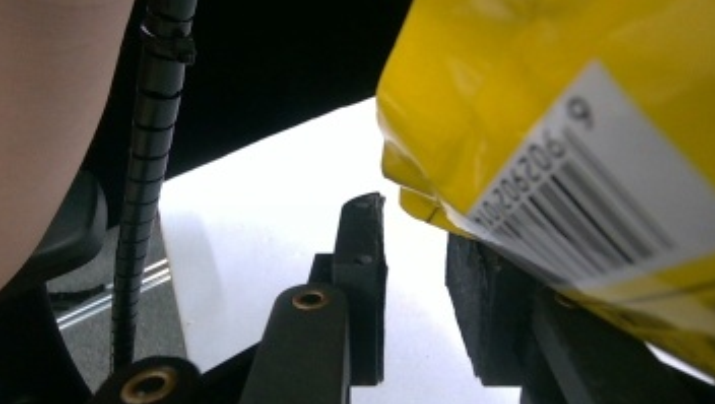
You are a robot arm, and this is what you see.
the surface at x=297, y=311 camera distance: 2.8 inches
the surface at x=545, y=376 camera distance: 2.8 inches
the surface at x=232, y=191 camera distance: 14.5 inches
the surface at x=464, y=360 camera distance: 9.1 inches
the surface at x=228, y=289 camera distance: 11.8 inches
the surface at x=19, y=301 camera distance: 11.0 inches
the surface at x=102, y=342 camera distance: 43.1 inches
